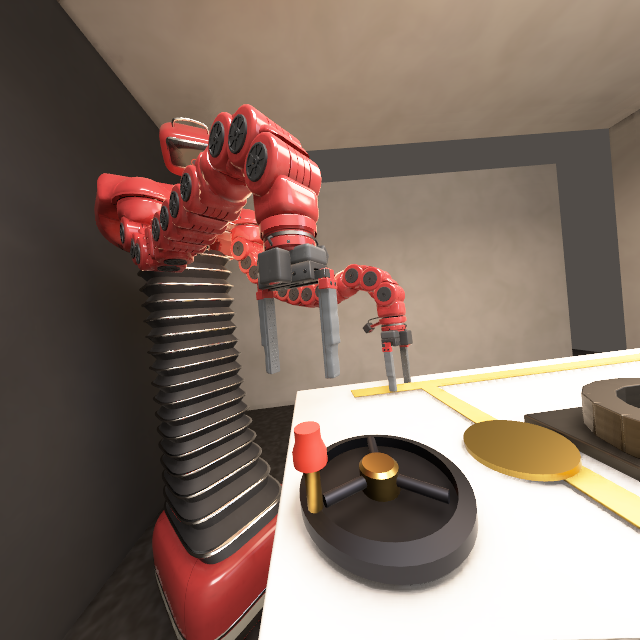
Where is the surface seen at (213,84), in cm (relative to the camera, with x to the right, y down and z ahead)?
(-63.9, -141.3, 136.6)

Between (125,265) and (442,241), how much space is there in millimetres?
2844

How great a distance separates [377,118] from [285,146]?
2.070m

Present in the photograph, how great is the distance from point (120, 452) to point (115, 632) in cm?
55.9

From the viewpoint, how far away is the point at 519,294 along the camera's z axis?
2.639m

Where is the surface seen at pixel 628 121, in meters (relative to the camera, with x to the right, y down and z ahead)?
(2.720, -1.750, 2.007)

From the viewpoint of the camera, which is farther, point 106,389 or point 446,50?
point 446,50

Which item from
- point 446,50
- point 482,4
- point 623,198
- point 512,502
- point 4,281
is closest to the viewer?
point 512,502

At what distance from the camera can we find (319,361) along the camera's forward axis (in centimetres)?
253.4

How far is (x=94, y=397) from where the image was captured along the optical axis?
3.068 ft

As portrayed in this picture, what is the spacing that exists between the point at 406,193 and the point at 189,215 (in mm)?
2758

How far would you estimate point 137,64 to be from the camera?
1222 mm

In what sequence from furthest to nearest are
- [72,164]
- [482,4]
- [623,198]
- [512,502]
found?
[623,198], [482,4], [72,164], [512,502]

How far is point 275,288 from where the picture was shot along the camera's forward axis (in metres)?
0.295

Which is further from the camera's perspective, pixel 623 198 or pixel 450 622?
pixel 623 198

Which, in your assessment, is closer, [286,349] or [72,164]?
[72,164]

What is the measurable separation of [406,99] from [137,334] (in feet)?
7.560

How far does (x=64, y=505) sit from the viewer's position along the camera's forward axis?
0.787m

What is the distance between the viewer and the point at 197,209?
384 mm

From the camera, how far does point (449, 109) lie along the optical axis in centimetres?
172.9

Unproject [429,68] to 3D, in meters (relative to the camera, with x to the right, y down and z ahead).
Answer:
(0.679, -1.559, 1.411)

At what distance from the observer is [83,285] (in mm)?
941

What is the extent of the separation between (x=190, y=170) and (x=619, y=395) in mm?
724
